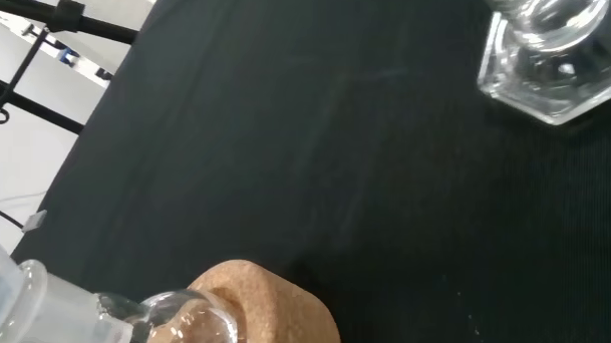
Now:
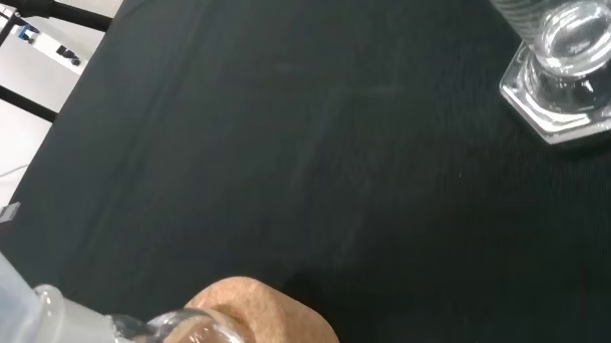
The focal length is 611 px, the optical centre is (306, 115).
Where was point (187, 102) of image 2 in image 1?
[201, 104]
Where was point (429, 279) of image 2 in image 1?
[425, 257]
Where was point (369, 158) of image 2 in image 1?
[370, 143]
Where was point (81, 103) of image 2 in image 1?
[106, 113]
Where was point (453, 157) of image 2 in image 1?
[451, 135]
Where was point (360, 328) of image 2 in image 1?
[356, 310]
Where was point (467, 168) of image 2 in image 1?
[464, 145]
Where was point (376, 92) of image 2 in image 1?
[379, 78]
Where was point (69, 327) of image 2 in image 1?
[51, 301]
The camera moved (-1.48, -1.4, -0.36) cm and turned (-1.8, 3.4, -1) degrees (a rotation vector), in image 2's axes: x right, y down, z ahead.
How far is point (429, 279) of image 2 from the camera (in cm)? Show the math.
In image 1: (425, 257)
Lens distortion: small
With the camera's turn undone = (425, 257) rotated by (1.8, -3.4, 1) degrees = (385, 237)
Disparity in x = 385 - 429 = -44 px
Pixels from centre = 385 - 306 = 79 px
Depth = (focal length * move right - pixels from centre * move ahead) / disparity = (611 * (-1.48) - 79 * (-0.36)) / (-44) = (-904.28 - (-28.44)) / (-44) = -875.84 / (-44) = 19.9 cm
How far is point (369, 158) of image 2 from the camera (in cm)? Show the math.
In image 1: (370, 143)
Lens distortion: small
With the camera's turn undone = (370, 143) rotated by (1.8, -3.4, 1) degrees = (333, 124)
Disparity in x = 333 - 369 = -36 px
Pixels from centre = 333 - 306 = 27 px
Depth = (focal length * move right - pixels from centre * move ahead) / disparity = (611 * (-1.48) - 27 * (-0.36)) / (-36) = (-904.28 - (-9.72)) / (-36) = -894.56 / (-36) = 24.8 cm
